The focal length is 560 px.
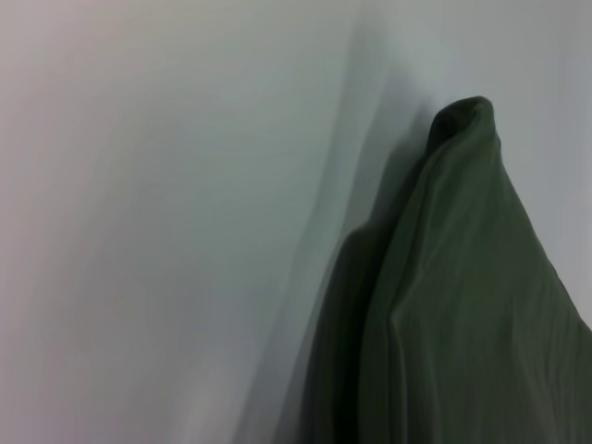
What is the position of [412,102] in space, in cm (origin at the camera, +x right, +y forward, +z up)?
(5.4, 24.8, 5.4)

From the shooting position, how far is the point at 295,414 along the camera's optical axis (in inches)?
6.85

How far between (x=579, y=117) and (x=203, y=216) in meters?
0.43

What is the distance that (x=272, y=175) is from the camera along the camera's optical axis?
172 mm

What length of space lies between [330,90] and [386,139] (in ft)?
0.13

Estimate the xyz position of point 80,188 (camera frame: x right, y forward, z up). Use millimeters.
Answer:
(-45, 123, 8)

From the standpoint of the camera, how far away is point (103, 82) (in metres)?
0.13

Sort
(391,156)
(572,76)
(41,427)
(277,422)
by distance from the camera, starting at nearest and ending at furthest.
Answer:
(41,427)
(277,422)
(391,156)
(572,76)

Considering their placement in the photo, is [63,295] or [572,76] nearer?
[63,295]

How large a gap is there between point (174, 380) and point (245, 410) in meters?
0.03

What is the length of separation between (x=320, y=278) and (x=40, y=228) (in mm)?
97

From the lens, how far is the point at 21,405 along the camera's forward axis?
111 millimetres

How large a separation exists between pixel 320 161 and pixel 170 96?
6.5 cm

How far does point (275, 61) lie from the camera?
0.18m

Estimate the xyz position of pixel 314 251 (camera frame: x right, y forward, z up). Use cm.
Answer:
(0.8, 18.6, -0.9)

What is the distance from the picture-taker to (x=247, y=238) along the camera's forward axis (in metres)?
0.16

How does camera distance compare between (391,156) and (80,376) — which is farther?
(391,156)

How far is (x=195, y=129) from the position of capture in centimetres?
14.9

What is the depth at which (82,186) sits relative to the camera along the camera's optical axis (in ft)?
0.41

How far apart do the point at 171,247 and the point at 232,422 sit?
5.1cm

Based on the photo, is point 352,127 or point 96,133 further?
point 352,127

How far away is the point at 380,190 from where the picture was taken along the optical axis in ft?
0.73

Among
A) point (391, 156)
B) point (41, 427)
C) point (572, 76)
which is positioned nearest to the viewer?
point (41, 427)
